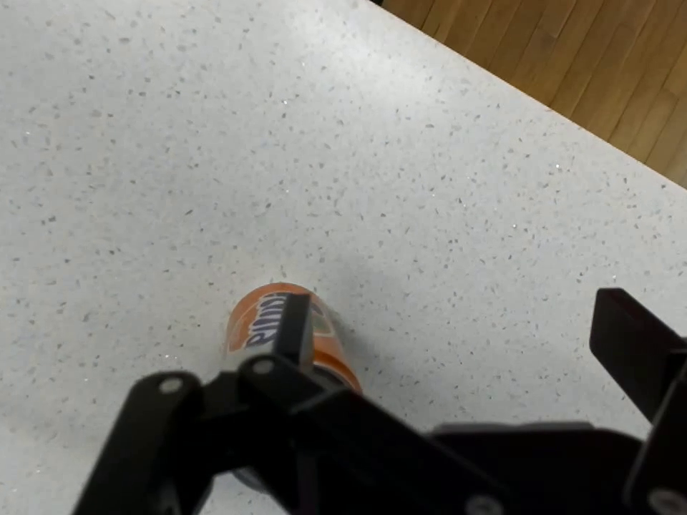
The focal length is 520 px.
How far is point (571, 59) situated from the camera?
1220 millimetres

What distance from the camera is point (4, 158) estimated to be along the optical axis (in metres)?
0.25

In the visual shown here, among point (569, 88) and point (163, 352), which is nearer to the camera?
point (163, 352)

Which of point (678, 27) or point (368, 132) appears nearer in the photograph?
point (368, 132)

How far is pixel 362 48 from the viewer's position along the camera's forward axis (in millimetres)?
274

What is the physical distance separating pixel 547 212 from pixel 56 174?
26.7cm

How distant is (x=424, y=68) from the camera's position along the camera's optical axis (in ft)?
0.93

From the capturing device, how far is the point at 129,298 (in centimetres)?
27.7

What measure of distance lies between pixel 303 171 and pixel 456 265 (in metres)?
0.10

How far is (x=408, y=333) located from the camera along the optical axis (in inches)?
12.19

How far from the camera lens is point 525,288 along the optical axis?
1.044ft

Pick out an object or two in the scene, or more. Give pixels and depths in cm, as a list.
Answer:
- can (252, 315): 24.8 cm

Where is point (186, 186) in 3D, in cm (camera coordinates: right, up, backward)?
(-8.0, 3.6, -27.0)

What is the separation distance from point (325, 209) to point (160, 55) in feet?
0.36

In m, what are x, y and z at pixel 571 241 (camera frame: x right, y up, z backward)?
(0.140, 0.010, -0.319)

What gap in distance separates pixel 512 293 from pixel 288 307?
0.684ft

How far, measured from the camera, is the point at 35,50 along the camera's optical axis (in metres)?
0.25

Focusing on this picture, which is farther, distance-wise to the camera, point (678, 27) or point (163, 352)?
point (678, 27)
